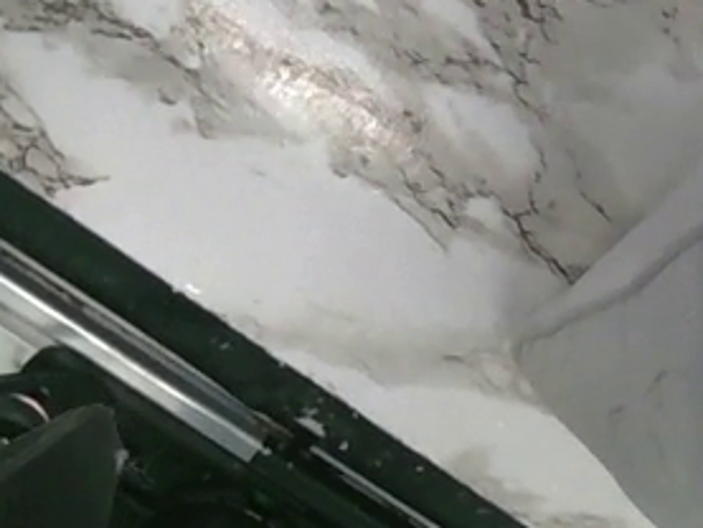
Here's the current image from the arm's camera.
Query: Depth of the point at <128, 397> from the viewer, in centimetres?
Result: 37.3 centimetres
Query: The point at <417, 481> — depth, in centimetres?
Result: 37.5 centimetres
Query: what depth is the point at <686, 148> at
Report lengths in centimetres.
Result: 31.5 centimetres
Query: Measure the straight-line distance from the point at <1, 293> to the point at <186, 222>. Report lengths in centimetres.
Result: 7.6 centimetres
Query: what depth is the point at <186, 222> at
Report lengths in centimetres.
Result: 35.4 centimetres
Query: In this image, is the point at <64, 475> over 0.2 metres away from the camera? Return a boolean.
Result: false
